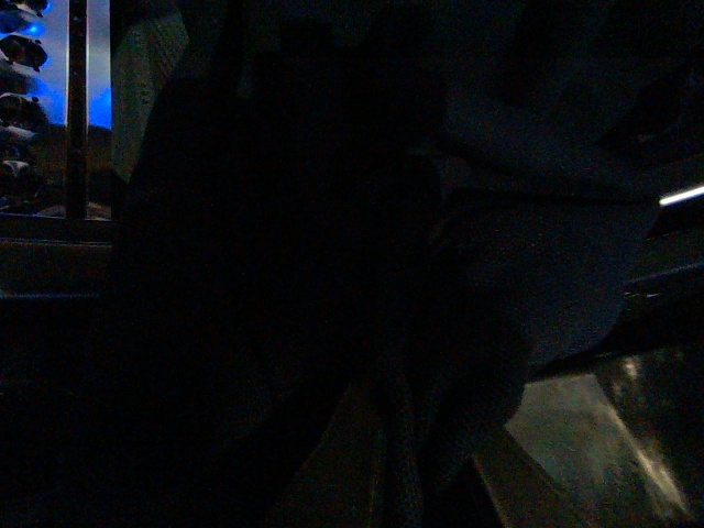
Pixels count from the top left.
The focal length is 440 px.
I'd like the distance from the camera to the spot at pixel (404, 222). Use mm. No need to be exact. It's roughly 104 mm from the lens.
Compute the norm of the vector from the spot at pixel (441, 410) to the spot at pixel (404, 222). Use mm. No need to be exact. ~47 mm
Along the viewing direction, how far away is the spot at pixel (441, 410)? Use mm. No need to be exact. About 71 mm from the camera.
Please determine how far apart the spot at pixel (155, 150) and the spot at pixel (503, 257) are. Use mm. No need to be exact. They're about 114 mm apart.
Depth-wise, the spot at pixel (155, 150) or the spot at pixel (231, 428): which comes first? The spot at pixel (231, 428) is nearer.
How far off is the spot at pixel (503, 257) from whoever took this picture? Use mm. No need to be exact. Around 95 mm.
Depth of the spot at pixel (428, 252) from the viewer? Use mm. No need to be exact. The camera is 99 mm from the spot at pixel (428, 252).
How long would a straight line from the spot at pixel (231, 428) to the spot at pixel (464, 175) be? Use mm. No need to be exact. About 84 mm, straight-line.
